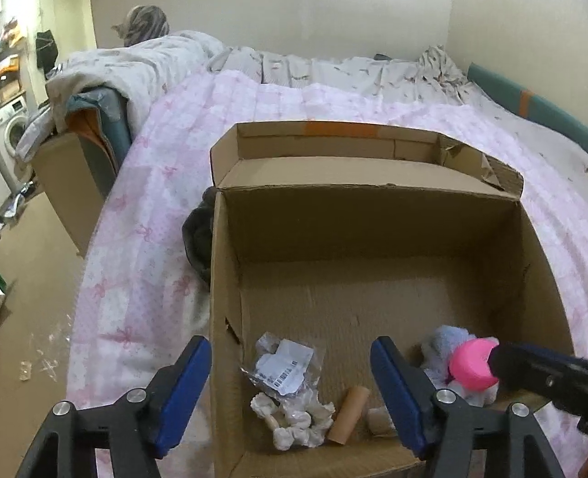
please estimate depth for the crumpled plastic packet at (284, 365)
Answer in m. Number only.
0.206
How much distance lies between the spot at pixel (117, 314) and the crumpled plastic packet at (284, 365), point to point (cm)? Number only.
18.6
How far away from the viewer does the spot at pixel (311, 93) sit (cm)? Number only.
73.2
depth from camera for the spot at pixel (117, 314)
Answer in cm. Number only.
24.6
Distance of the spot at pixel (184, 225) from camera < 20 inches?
yep
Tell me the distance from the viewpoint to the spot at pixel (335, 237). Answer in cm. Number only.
24.7
